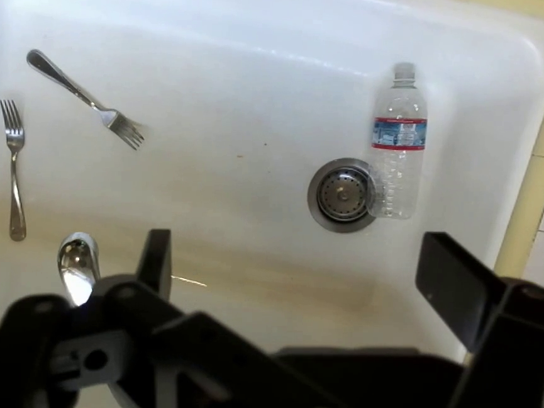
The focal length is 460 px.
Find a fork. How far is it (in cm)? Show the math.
Position in the image: (116, 121)
Endpoints: (29, 52), (142, 142)
Span in pixels = sqrt((142 - 29)**2 + (142 - 52)**2) = 144 px
Real span ~ 20.9 cm
Distance from the camera = focal length * real span / span in pixels = 460 * 20.9 / 144 = 66.8 cm
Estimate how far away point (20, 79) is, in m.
0.681
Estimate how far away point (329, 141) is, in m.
0.675
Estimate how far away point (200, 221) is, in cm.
71.0
